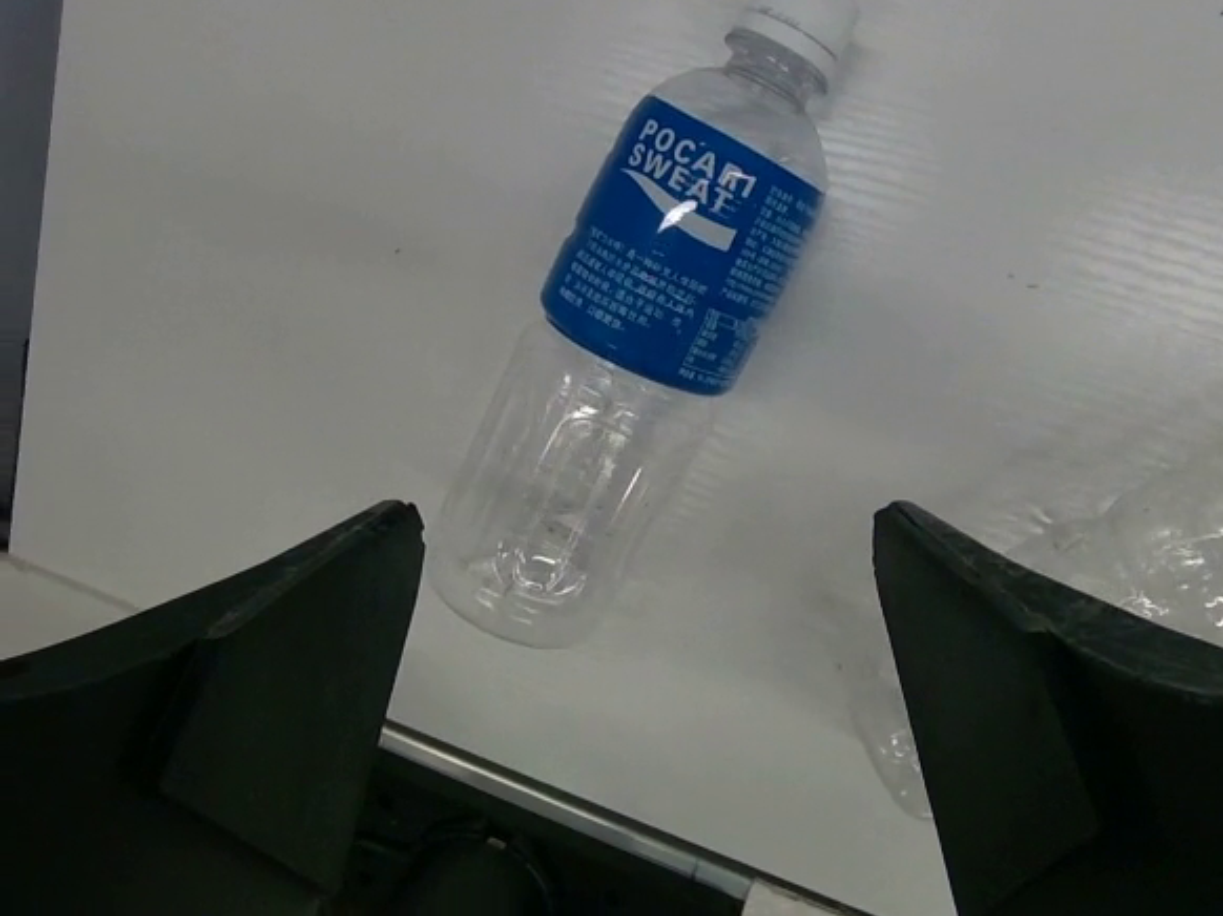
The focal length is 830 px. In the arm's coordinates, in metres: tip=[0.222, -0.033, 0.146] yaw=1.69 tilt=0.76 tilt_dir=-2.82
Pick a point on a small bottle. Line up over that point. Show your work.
Small bottle: pixel (694, 223)
Going straight down, the gripper lands at: (735, 413)
Error right in the image ≈ -0.003 m
Error up in the image ≈ 0.058 m
Image right, in the arm's axes = (cos(yaw), sin(yaw)) = (cos(1.69), sin(1.69)) = (-0.119, 0.993)
Image up, in the arm's axes = (-sin(yaw), cos(yaw)) = (-0.993, -0.119)
Move = error right · image right + error up · image up = -0.003 · (-0.119, 0.993) + 0.058 · (-0.993, -0.119) = (-0.057, -0.010) m
New position = tip + move = (0.222, -0.033) + (-0.057, -0.010) = (0.165, -0.043) m
Distance to move = √((-0.057)² + (-0.010)²) = 0.058 m
Lined up before the move (within 0.02 m)? 0.058 ≥ 0.02, so no
